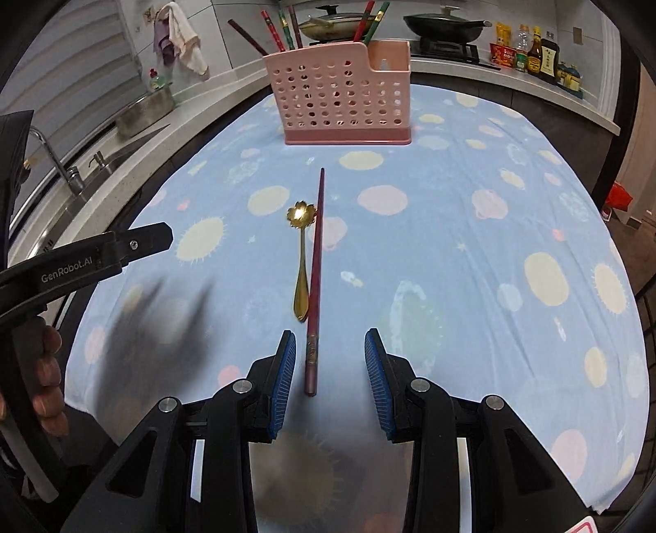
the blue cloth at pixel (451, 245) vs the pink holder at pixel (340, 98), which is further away the pink holder
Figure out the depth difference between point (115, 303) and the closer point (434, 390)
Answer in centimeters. 14.2 cm
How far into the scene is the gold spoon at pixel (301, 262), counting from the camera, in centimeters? 20.6 cm
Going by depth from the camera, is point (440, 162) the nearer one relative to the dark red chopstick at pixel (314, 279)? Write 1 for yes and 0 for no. 0
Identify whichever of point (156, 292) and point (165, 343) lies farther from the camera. point (156, 292)
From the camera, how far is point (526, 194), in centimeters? 21.7 cm
